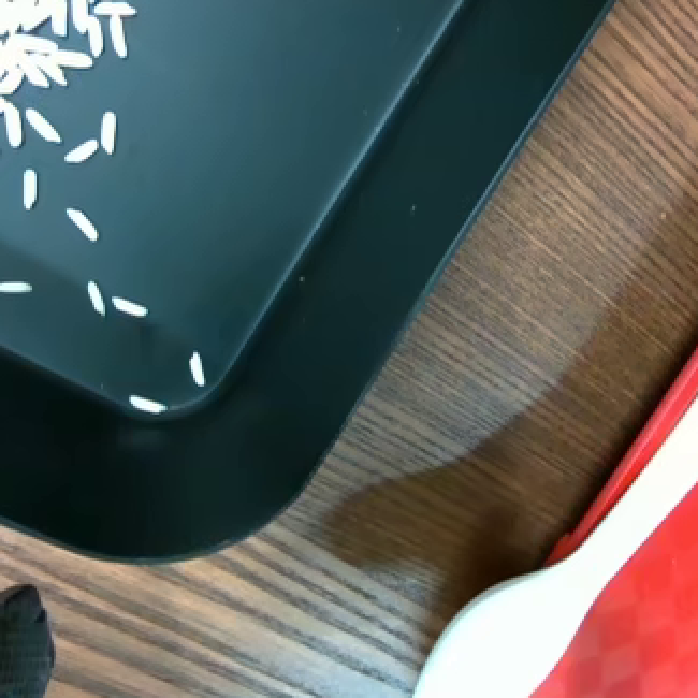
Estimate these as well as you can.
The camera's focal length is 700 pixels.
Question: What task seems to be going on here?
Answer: Small white grains, which look like rice, seem to be getting moved into or out of a dark tray, perhaps with a spoon.

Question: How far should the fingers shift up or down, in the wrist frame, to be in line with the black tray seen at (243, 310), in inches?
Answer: up by 0.9

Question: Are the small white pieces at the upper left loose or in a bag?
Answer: Loose

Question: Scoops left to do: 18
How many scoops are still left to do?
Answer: 18 scoops

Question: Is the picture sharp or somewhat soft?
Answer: Somewhat soft

